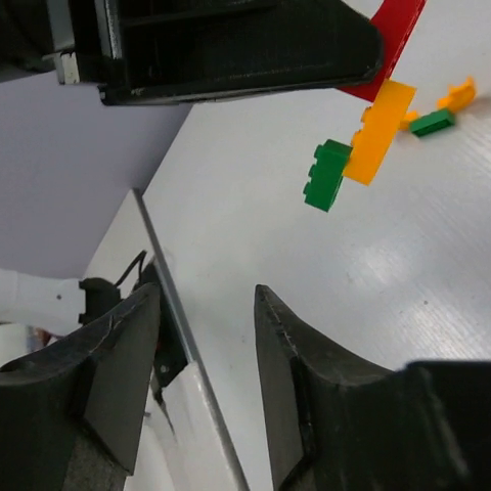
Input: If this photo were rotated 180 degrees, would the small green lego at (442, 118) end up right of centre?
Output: no
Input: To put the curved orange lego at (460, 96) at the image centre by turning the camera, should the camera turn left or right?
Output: right
